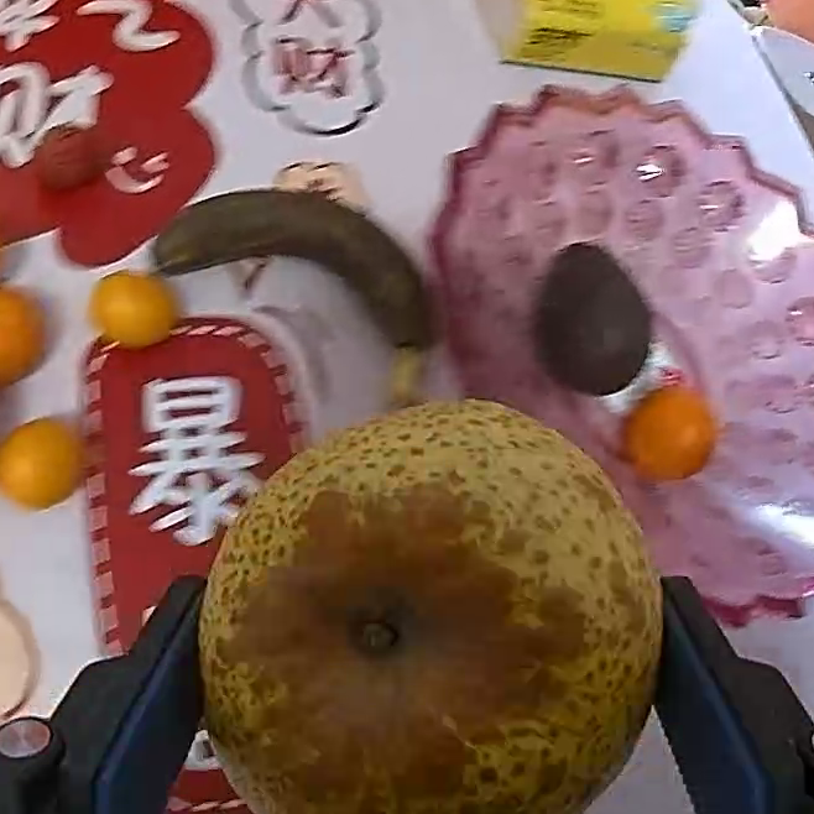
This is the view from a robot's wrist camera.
### Would it be a mistake to describe the lychee near x=74, y=161 as being to the right of the avocado near x=594, y=319 in this photo?
Yes

### Which side of the lychee near x=74, y=161, left or right in the image, would need padding to protect it from a sideways knock against the dark banana near x=303, y=251?
Right

### At a constant speed, which of the big speckled brown pear near x=427, y=641 or the lychee near x=74, y=161 would the camera reach later if heading straight for it?
The lychee

### If the arm adds an item to the right end of the row formed by the big speckled brown pear near x=427, y=641 and the dark banana near x=303, y=251, which one does it go next to, the dark banana near x=303, y=251 or the big speckled brown pear near x=427, y=641?
The big speckled brown pear

### Which would a lidar pulse from the camera bounce back from later: the big speckled brown pear near x=427, y=641 or the lychee near x=74, y=161?
The lychee

### Scanning this photo from bottom to top, which of the big speckled brown pear near x=427, y=641 or the dark banana near x=303, y=251 do you reach last?
The dark banana

